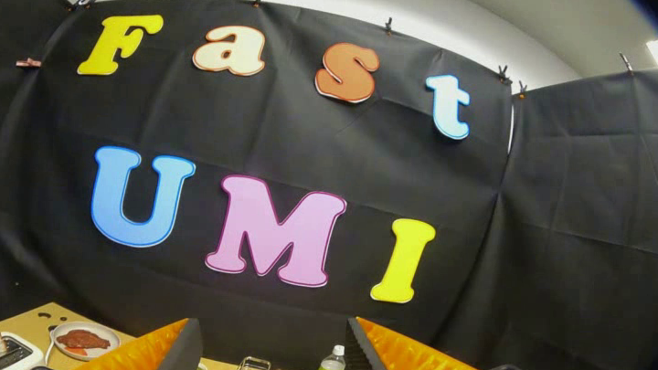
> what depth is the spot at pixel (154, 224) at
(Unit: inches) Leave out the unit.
28.6
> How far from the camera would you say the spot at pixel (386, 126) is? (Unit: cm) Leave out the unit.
90.5
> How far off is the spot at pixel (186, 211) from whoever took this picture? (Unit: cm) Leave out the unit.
75.0
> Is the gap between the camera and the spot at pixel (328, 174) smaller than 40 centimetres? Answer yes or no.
No
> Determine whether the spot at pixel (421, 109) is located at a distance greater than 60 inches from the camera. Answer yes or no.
No
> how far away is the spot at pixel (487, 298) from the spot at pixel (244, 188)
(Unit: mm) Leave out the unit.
898
